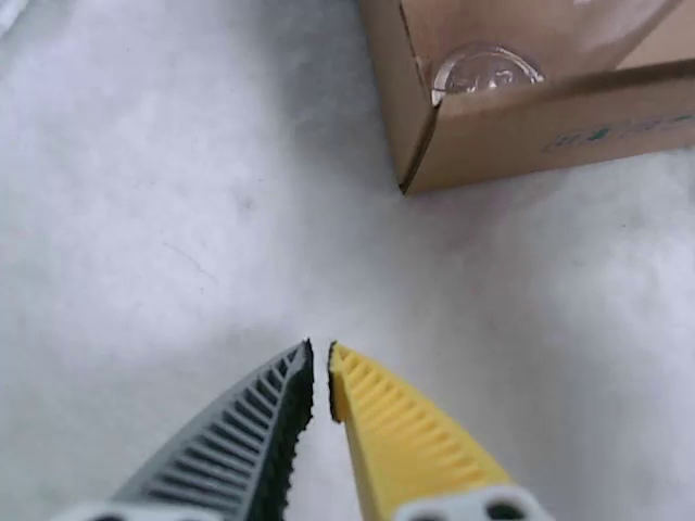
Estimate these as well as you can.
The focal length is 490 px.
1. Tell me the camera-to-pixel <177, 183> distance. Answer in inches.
Approx. 6.0 inches
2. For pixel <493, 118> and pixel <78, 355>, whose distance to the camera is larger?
Pixel <78, 355>
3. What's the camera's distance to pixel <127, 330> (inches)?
Approx. 5.7 inches
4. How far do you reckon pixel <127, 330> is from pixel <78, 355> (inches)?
Approx. 0.6 inches
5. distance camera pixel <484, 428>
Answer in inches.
Approx. 5.7 inches
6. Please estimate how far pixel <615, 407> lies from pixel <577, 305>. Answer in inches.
Approx. 1.3 inches
